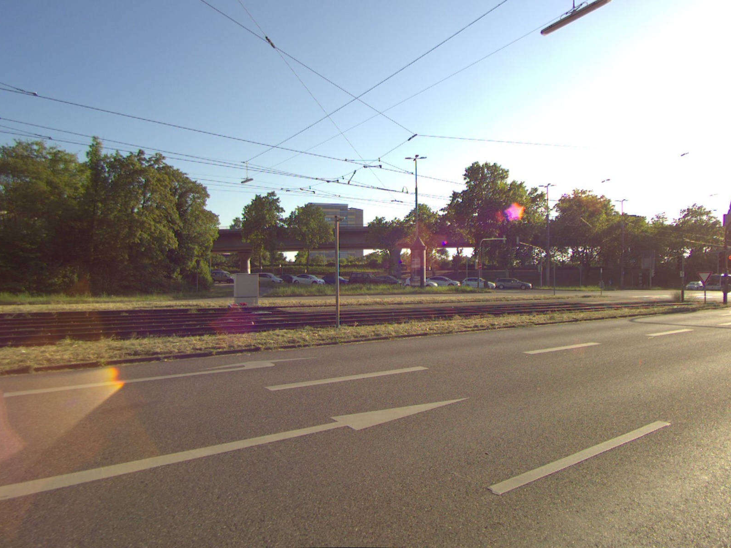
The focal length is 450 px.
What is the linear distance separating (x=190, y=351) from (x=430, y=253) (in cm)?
6328

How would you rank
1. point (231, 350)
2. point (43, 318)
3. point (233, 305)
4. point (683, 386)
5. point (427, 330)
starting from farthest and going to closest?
point (233, 305) > point (43, 318) > point (427, 330) > point (231, 350) > point (683, 386)

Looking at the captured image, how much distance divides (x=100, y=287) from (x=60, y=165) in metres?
14.4

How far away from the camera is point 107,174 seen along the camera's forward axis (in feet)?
114

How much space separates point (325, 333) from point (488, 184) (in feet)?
188

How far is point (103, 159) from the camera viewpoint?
33.5m

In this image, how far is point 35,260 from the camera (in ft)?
100

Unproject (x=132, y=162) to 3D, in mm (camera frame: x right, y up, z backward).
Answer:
(-17607, 8040, -33443)

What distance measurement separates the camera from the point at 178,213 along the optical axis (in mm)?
40547

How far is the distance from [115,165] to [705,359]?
37.2 metres

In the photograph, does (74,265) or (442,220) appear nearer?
(74,265)

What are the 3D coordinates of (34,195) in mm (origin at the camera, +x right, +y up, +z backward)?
(-26089, 5950, -34633)

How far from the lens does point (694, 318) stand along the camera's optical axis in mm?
17252

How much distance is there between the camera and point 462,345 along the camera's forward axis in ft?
32.3

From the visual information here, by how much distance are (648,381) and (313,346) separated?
19.7ft

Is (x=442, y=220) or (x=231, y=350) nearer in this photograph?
(x=231, y=350)

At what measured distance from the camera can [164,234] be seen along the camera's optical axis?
1350 inches

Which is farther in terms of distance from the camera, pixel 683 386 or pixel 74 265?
pixel 74 265

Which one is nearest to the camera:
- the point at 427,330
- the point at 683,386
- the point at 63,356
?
the point at 683,386

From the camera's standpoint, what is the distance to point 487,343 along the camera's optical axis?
10.3 metres

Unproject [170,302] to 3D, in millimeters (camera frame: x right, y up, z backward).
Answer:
(-8630, -1225, -19583)

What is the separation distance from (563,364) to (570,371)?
0.64 m

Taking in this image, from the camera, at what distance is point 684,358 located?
8.50 metres
